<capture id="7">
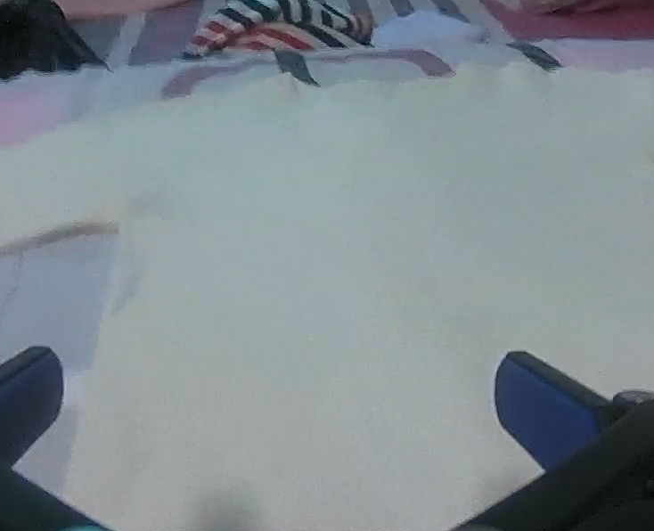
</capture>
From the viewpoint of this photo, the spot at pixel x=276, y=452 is 26 centimetres away.
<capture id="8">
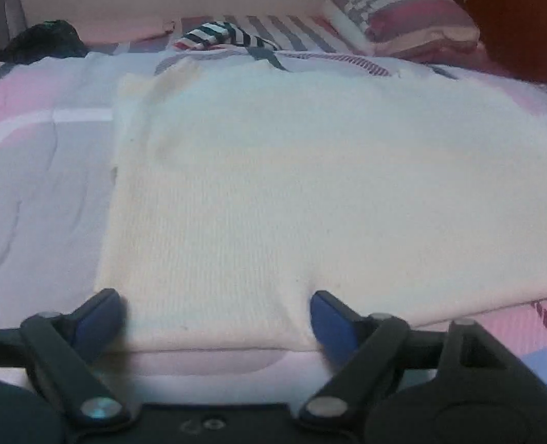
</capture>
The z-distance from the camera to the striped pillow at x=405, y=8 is 117 centimetres.
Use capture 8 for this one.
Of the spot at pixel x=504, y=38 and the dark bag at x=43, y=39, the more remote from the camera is the spot at pixel x=504, y=38.
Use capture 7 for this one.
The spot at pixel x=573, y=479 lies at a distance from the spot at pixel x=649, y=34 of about 144 centimetres.
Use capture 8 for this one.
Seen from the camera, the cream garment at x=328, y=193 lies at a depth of 21 centimetres.
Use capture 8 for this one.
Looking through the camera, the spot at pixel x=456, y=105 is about 33 centimetres away.
